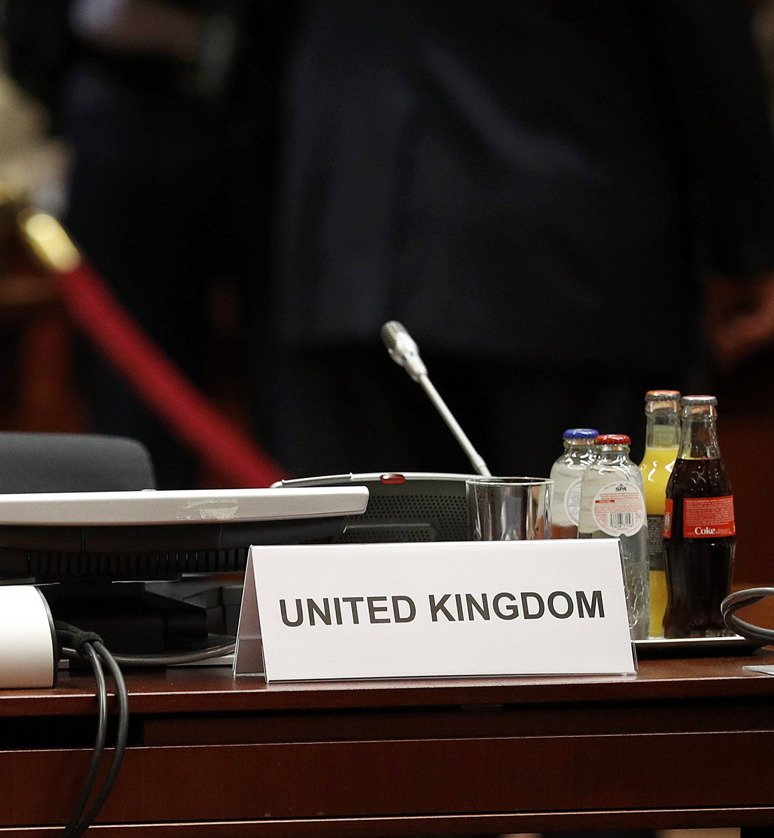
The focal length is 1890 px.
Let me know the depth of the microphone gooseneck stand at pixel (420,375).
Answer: 5.7 ft.
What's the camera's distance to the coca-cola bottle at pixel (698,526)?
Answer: 4.9 ft.
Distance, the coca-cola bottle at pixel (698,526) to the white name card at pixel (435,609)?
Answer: 0.8 ft.
